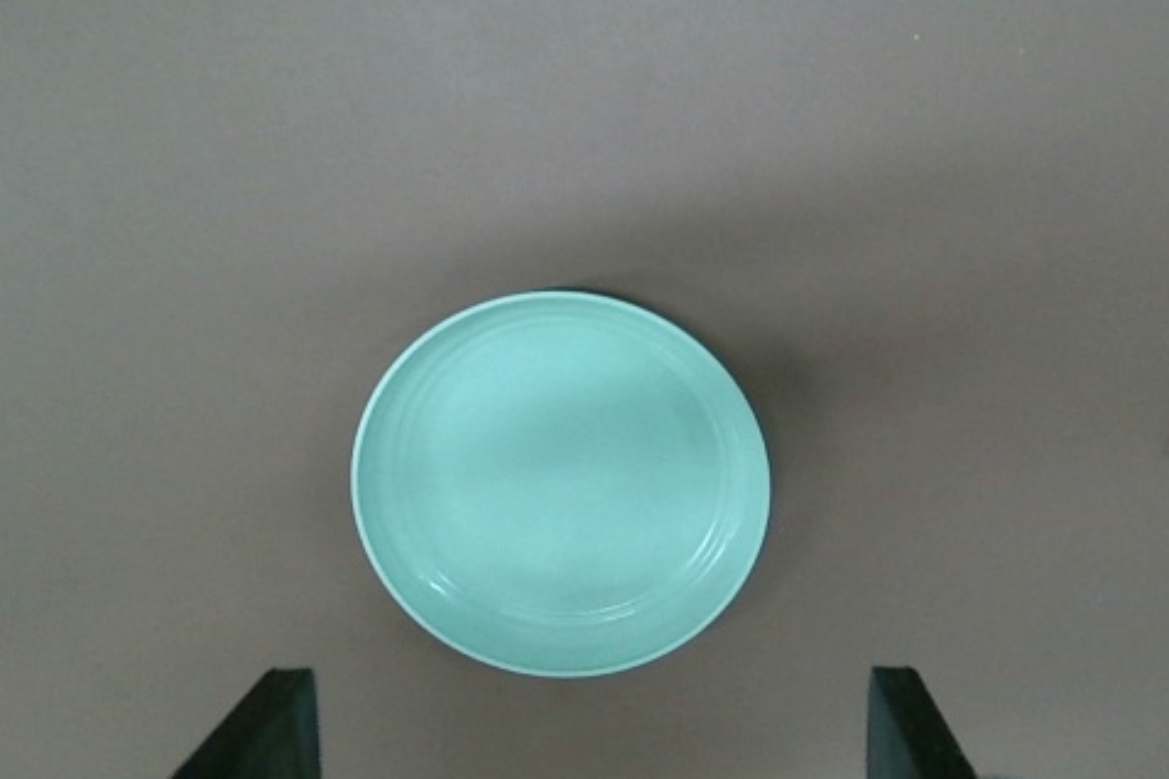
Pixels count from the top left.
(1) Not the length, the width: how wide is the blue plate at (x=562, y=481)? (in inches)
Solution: 8 inches or so.
